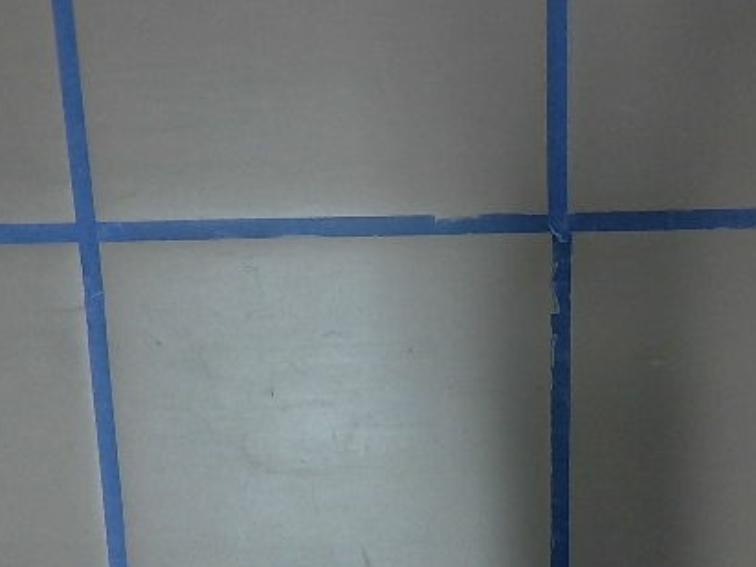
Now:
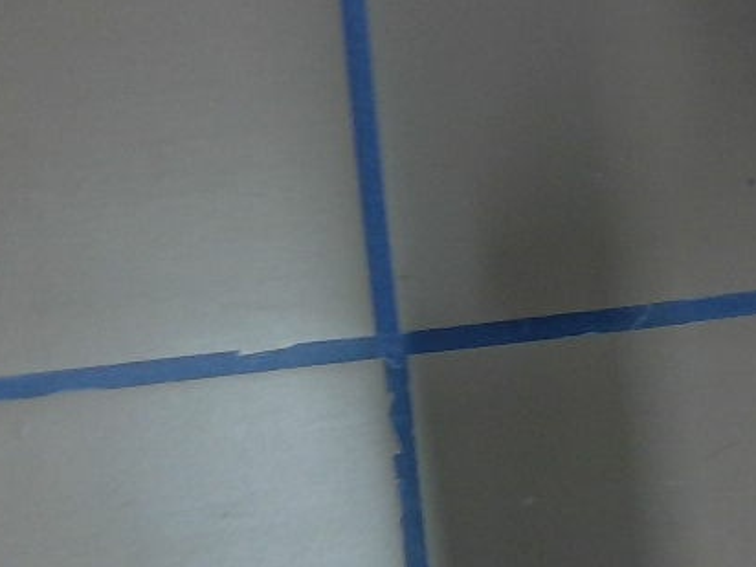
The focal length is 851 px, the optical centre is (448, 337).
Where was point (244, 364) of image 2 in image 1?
[439, 227]
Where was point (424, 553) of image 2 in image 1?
[565, 399]
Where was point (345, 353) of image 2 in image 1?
[523, 225]
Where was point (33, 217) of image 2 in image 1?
[285, 89]
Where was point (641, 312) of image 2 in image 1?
out of view
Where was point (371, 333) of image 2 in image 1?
[545, 211]
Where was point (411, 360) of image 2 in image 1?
[575, 236]
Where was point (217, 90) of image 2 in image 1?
[447, 0]
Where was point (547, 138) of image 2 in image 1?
[706, 64]
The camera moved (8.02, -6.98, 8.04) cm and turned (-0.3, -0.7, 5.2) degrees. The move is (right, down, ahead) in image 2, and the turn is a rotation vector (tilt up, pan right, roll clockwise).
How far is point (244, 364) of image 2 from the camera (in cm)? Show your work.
In image 1: (439, 227)
Lens distortion: small
Without the rotation = (439, 227) rotated by (0.3, 0.7, -5.2) degrees = (439, 223)
Shift in x = 439 - 244 = 195 px
Pixels from centre = 439 - 448 = -9 px
Depth = (focal length × move right - pixels from centre × move ahead) / shift = (851 × 8.02 - (-9) × 8.04) / 195 = (6825.02 - (-72.36)) / 195 = 6897.38 / 195 = 35.4 cm
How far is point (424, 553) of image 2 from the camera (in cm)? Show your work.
In image 1: (565, 399)
Lens distortion: small
Without the rotation = (565, 399) rotated by (0.3, 0.7, -5.2) degrees = (581, 383)
Shift in y = 383 - 553 = -170 px
Pixels from centre = 383 - 337 = 46 px
Depth = (focal length × move down - pixels from centre × move ahead) / shift = (851 × (-6.98) - 46 × 8.04) / (-170) = (-5939.98 - 369.84) / (-170) = -6309.82 / (-170) = 37.1 cm
